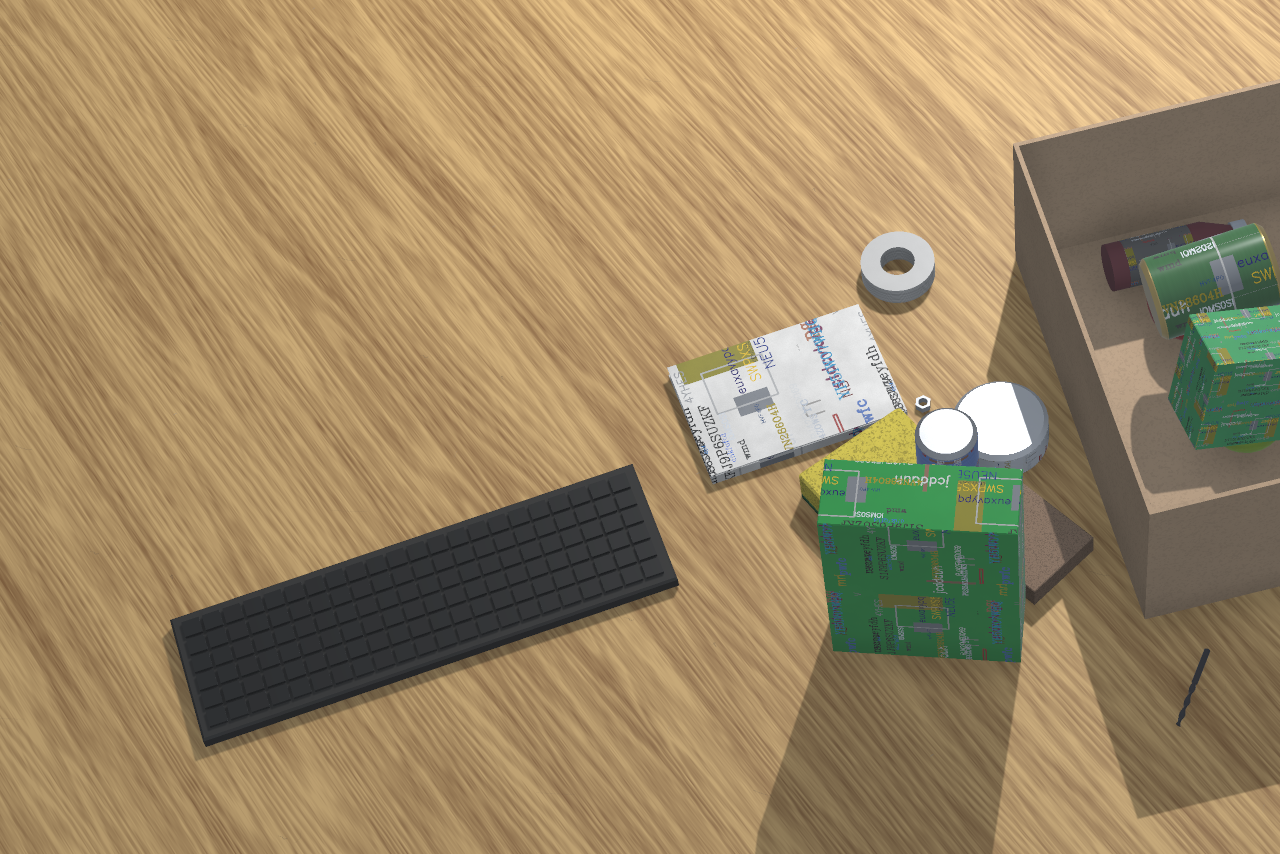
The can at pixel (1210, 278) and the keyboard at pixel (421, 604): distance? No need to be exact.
~0.7m
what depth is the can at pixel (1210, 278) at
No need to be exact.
~2.6m
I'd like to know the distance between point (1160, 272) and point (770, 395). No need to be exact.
~0.4m
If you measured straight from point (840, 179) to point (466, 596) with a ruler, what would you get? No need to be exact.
~0.6m
